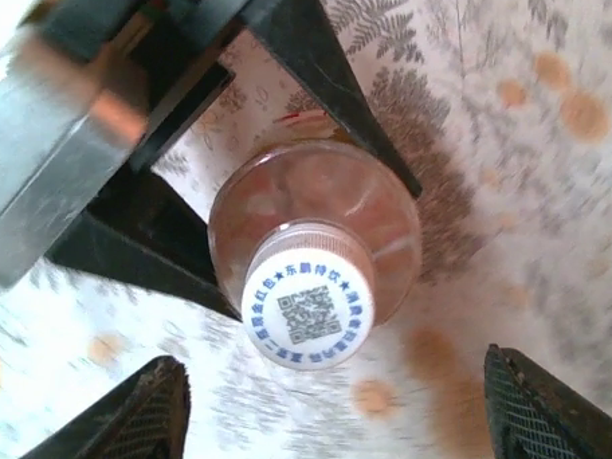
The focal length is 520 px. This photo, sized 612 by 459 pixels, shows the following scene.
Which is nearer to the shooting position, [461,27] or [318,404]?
[318,404]

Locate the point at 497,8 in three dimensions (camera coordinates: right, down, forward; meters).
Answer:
(0.139, -0.160, 0.364)

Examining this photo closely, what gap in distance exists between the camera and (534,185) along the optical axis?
0.33 metres

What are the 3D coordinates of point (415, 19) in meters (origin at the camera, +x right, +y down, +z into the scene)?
(0.076, -0.146, 0.352)

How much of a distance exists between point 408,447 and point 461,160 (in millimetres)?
174

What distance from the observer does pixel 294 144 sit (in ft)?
0.49

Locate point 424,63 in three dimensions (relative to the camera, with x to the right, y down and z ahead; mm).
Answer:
(80, -112, 345)

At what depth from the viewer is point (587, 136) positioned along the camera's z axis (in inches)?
13.74

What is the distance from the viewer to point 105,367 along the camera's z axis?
0.28 metres

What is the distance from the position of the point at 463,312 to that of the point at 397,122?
4.89 inches

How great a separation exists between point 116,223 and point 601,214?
311mm

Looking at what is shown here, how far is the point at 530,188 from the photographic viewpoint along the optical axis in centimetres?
33.3

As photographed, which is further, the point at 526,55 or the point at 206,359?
the point at 526,55

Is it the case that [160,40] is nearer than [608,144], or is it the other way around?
[160,40]

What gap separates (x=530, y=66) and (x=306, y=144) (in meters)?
0.28

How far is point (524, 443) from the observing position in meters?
0.08

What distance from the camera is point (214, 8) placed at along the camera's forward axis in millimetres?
127

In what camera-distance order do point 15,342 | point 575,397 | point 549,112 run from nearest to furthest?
1. point 575,397
2. point 15,342
3. point 549,112

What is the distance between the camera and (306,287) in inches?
4.56

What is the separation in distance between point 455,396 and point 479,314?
0.161 ft

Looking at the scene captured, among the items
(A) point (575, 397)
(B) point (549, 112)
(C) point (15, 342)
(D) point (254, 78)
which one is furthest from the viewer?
(B) point (549, 112)

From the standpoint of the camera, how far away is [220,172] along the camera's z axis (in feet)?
1.01

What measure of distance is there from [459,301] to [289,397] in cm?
11.3
